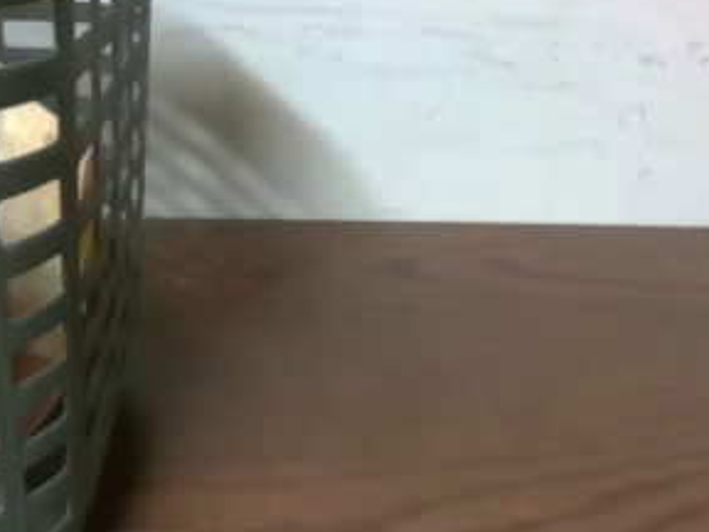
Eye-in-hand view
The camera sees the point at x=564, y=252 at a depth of 0.606 metres.
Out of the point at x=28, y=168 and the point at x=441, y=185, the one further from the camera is the point at x=441, y=185.
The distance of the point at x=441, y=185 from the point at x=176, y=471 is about 0.344 metres.
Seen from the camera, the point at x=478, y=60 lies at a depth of 0.589 metres.
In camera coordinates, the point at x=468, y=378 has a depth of 0.448 metres.
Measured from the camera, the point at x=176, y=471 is 0.364 metres away.
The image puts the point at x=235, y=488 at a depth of 0.356 metres.
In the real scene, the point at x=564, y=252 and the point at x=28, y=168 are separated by 0.471 metres, point to point.
